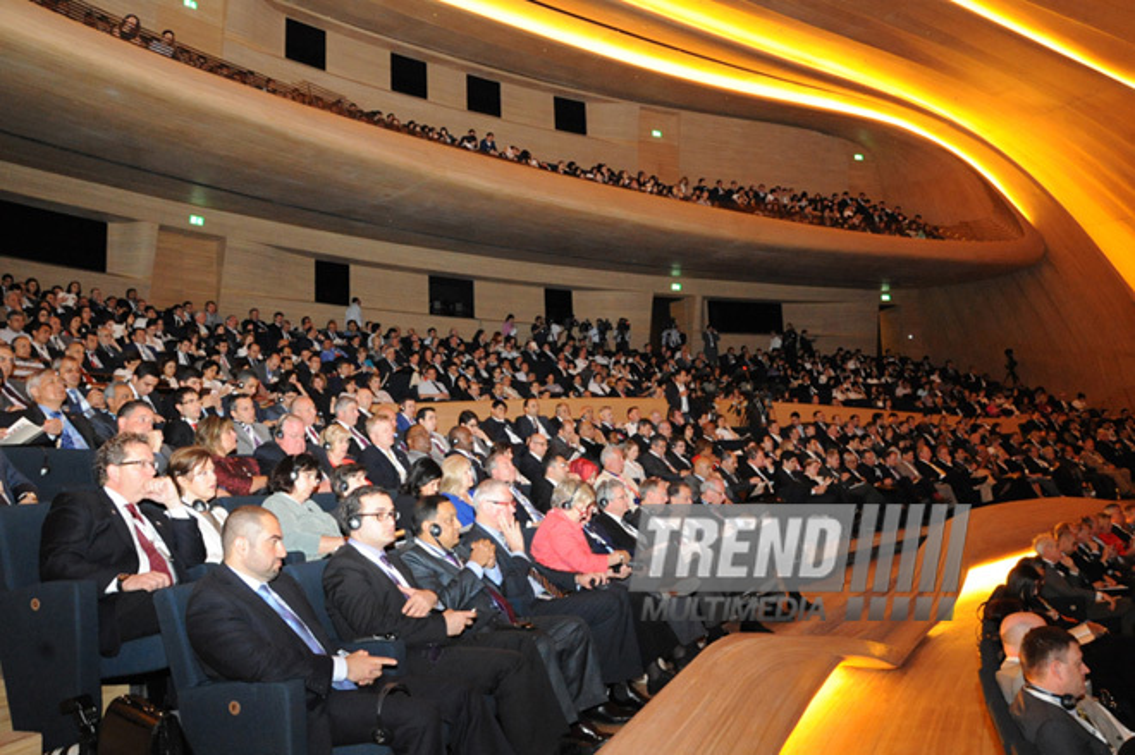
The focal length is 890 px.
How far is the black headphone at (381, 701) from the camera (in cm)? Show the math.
Edges: (396, 682), (375, 743)
True size across the view ≈ 15.5 cm
Size in the image = √((396 - 375)² + (743 - 682)²) = 65 px
Depth = focal length · true size / size in the image = 890 · 15.5 / 65 = 212.2 cm
